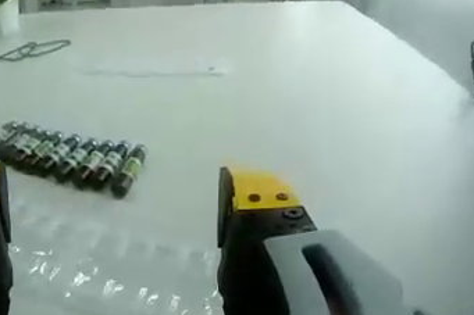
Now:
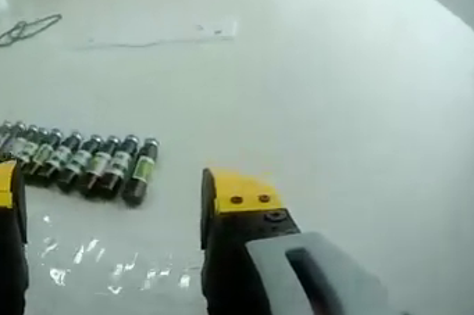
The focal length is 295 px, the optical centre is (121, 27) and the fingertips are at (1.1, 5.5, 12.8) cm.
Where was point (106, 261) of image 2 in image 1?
[94, 243]
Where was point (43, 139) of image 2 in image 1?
[46, 137]
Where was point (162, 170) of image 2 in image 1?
[147, 171]
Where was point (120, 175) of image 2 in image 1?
[110, 170]
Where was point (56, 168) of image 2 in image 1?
[55, 161]
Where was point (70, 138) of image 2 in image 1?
[70, 138]
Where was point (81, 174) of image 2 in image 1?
[77, 167]
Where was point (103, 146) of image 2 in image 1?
[98, 147]
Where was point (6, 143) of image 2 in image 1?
[11, 137]
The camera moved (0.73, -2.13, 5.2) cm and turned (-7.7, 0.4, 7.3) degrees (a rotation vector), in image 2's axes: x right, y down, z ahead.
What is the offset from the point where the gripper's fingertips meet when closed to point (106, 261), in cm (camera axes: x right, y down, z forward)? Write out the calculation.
In image 1: (94, 243)
Lens distortion: too large to triangulate
Depth by eye: about 16.8 cm
Right of the camera: about -1.2 cm
Down from the camera: about 17.5 cm
Offset = (right, down, depth) - fingertips = (-1.2, 17.5, 16.8) - (1.1, 5.5, 12.8) = (-2.3, 12.0, 4.0) cm
If I closed now, would that point be between the fingertips? no
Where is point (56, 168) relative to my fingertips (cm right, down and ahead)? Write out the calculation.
In image 1: (55, 161)
Lens distortion: large, but it mostly cancels out here
With the camera's turn undone = (55, 161) rotated by (7.7, -0.4, -7.3) degrees = (71, 123)
Shift in y = 123 - 168 = -45 px
Pixels from centre = 123 - 27 = 96 px
Depth = (focal length * move down - pixels from centre * move ahead) / shift = (295 * (-2.13) - 96 * 5.2) / (-45) = (-628.35 - 499.2) / (-45) = -1127.55 / (-45) = 25.1 cm
Right of the camera: about -6.2 cm
Down from the camera: about 13.4 cm
Offset = (right, down, depth) - fingertips = (-6.2, 13.4, 25.1) - (1.1, 5.5, 12.8) = (-7.3, 7.9, 12.3) cm
If I closed now, would that point be between the fingertips? no
